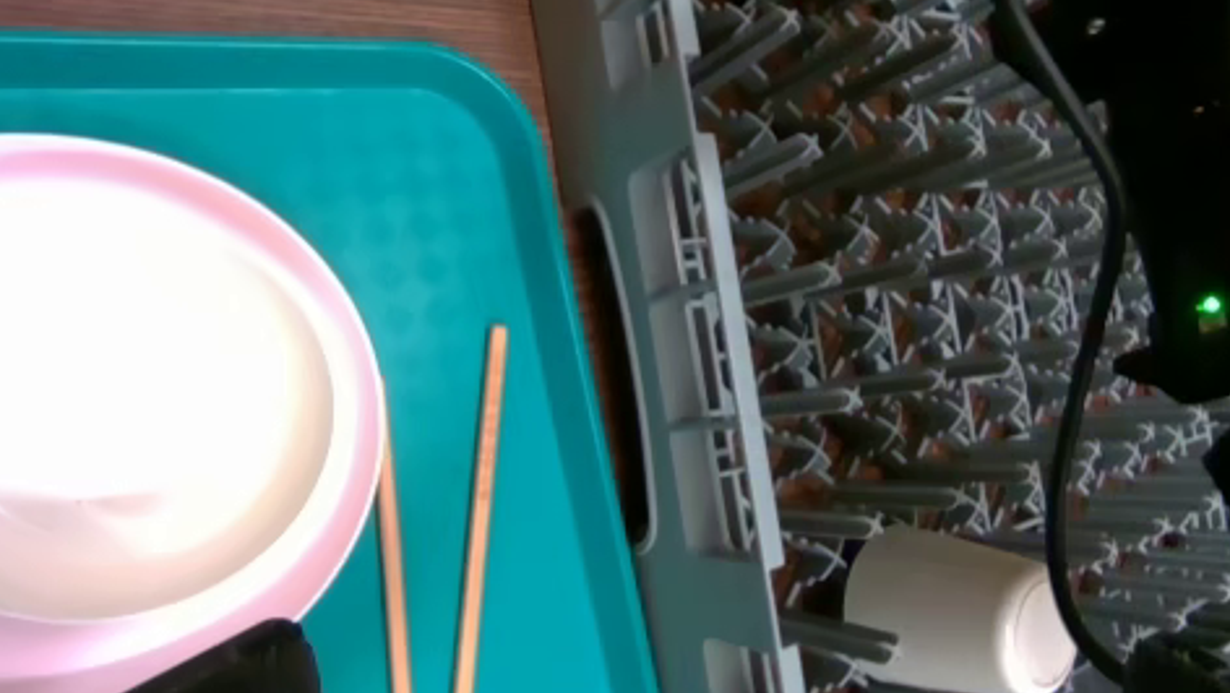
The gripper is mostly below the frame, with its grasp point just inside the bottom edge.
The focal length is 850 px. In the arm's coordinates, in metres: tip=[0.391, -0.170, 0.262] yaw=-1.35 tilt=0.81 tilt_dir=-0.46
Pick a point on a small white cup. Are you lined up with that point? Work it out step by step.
Small white cup: pixel (942, 590)
Where the gripper would land if lowered vertically: (331, 536)
Gap right in the picture: about 0.237 m
Gap up in the picture: about -0.025 m
Picture right, in the arm's axes = (cos(yaw), sin(yaw)) = (cos(-1.35), sin(-1.35)) = (0.219, -0.976)
Picture up, in the arm's axes = (-sin(yaw), cos(yaw)) = (0.976, 0.219)
Move = gap right * picture right + gap up * picture up = 0.237 * (0.219, -0.976) + (-0.025) * (0.976, 0.219) = (0.028, -0.237) m
Goal = tip + move = (0.391, -0.170) + (0.028, -0.237) = (0.419, -0.407) m
Length of the move = sqrt(0.028^2 + (-0.237)^2) = 0.239 m
Lined up (within 0.02 m)? 0.239 >= 0.02, so no
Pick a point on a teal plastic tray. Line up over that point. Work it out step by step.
Teal plastic tray: pixel (368, 134)
Where the gripper would land if lowered vertically: (331, 536)
Gap right in the picture: about 0.006 m
Gap up in the picture: about 0.158 m
Picture right, in the arm's axes = (cos(yaw), sin(yaw)) = (cos(-1.35), sin(-1.35)) = (0.219, -0.976)
Picture up, in the arm's axes = (-sin(yaw), cos(yaw)) = (0.976, 0.219)
Move = gap right * picture right + gap up * picture up = 0.006 * (0.219, -0.976) + 0.158 * (0.976, 0.219) = (0.156, 0.029) m
Goal = tip + move = (0.391, -0.170) + (0.156, 0.029) = (0.547, -0.141) m
Length of the move = sqrt(0.156^2 + 0.029^2) = 0.159 m
Lined up before moving (within 0.02 m)? 0.159 >= 0.02, so no
